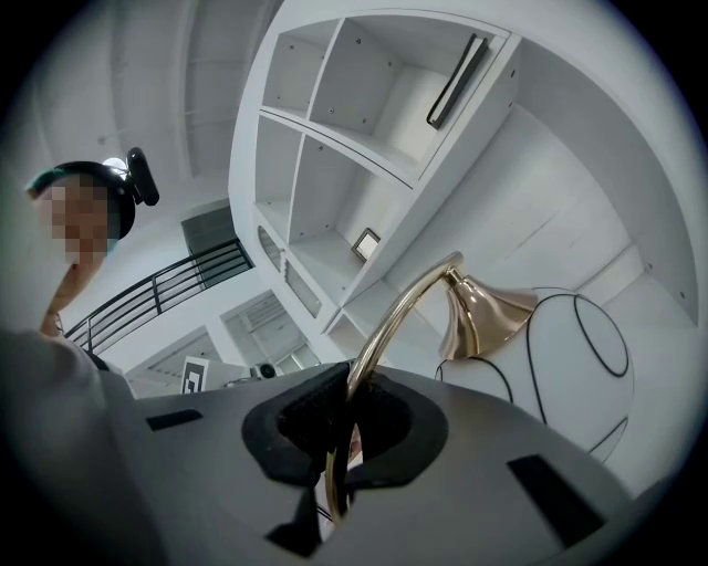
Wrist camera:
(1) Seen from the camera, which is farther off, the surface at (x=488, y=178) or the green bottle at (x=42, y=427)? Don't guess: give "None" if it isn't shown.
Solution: None
